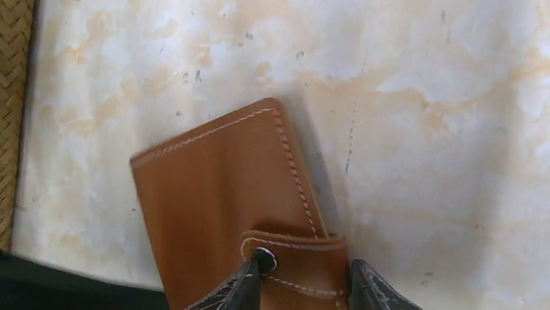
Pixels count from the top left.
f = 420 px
Q1. Guess how far the brown card holder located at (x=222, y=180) is from the lens. Roughly is fine. Reply in plain English.
A1. Estimated at 15 cm.

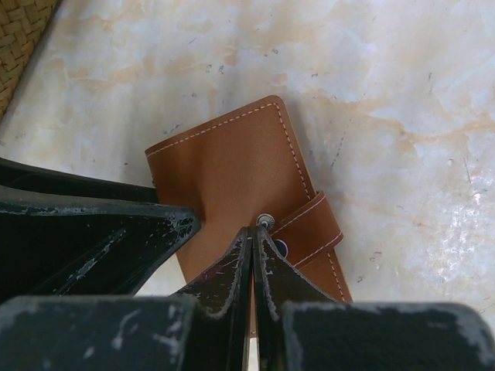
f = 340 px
Q2. Guess how far the brown card holder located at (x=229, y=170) is from the lens. Roughly is fine. Reply in plain English.
A2. Estimated at 15 cm.

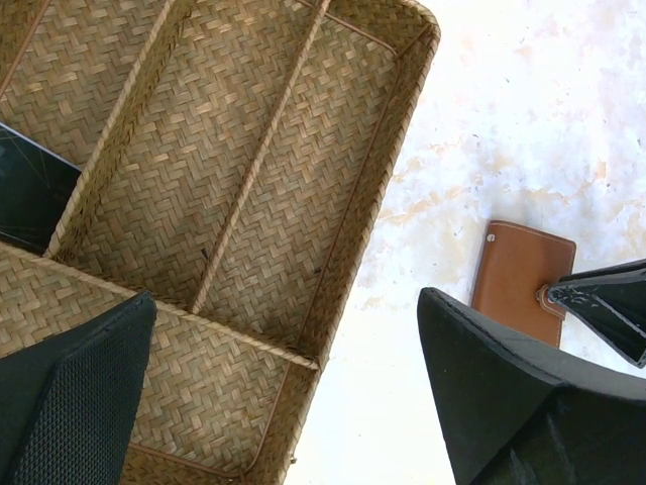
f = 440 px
Q3. Guess how far the brown card holder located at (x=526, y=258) is from the lens. Roughly is fine. Reply in plain English.
A3. Estimated at 36 cm.

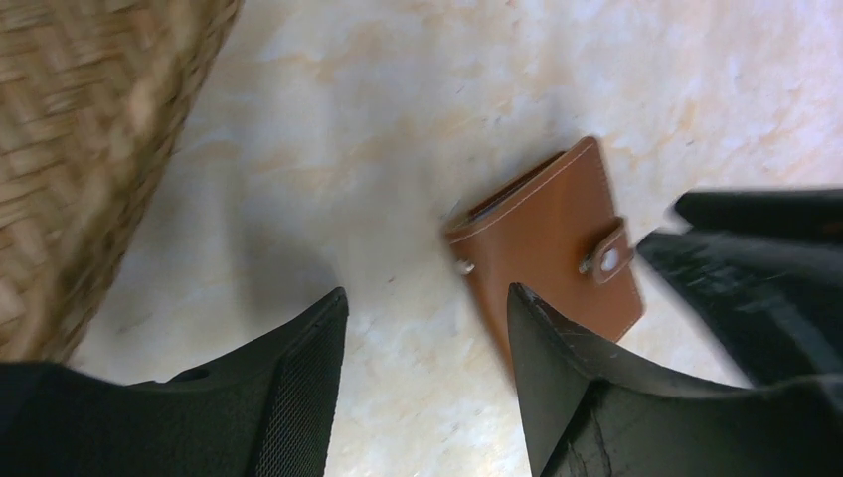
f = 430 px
Q4. Guess how far the brown card holder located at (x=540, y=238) is from the lens. Roughly is fine. Reply in plain English.
A4. Estimated at 18 cm.

